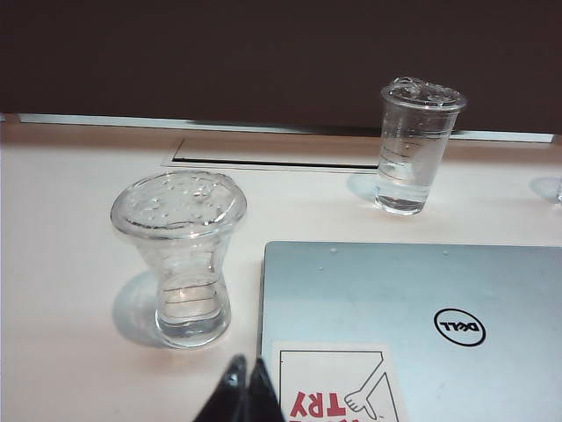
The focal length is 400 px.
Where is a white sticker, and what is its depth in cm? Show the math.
Location: (338, 387)
Opposite edges: (275, 382), (396, 382)
Span in pixels = 396 - 275 = 121 px
Real span ≈ 8.6 cm
Depth = focal length × real span / span in pixels = 400 × 8.6 / 121 = 28.4 cm
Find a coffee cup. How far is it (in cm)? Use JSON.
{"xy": [180, 260], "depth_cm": 26.4}
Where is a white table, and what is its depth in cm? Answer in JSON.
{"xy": [79, 229], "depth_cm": 45.6}
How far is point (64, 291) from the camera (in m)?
0.37
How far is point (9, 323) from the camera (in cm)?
33.7
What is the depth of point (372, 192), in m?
0.56
